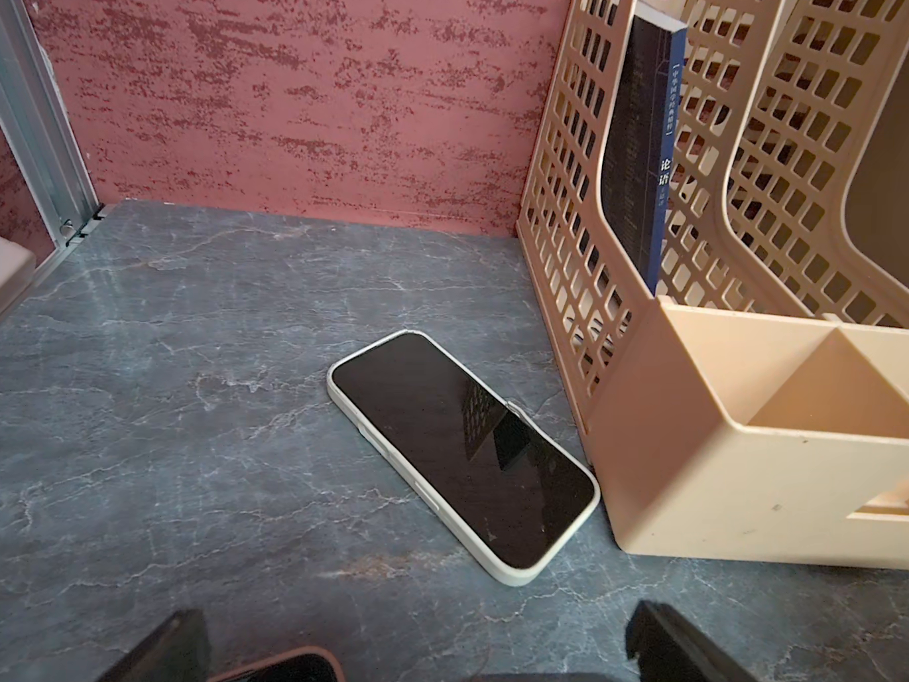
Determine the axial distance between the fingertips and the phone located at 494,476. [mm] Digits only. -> 118
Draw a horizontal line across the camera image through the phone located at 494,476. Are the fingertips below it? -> yes
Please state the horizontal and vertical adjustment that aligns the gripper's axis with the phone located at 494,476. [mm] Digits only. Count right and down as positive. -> (37, 57)
